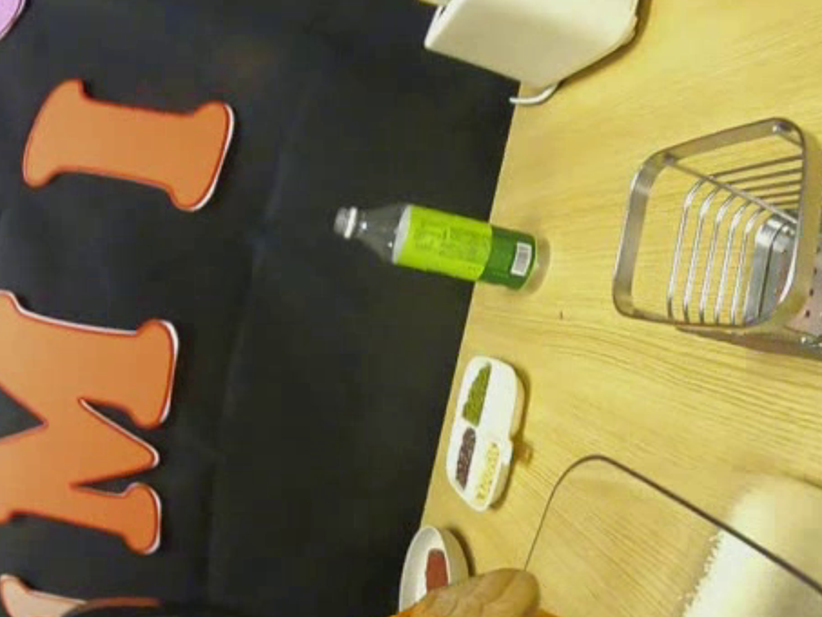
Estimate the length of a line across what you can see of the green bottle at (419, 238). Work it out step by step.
Real size ≈ 19.6 cm
Opposite edges: (336, 217), (533, 267)
Size in the image = √((533 − 336)² + (267 − 217)²) = 203 px
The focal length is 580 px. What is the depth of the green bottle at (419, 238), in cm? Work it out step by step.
Distance from the camera = focal length × real size ÷ size in the image = 580 × 19.6 ÷ 203 = 56.0 cm
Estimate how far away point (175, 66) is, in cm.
64.2
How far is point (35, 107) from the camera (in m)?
0.58
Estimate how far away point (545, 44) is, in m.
0.47
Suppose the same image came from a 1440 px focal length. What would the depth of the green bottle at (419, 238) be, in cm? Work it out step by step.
Distance from the camera = focal length × real size ÷ size in the image = 1440 × 19.6 ÷ 203 = 139.0 cm
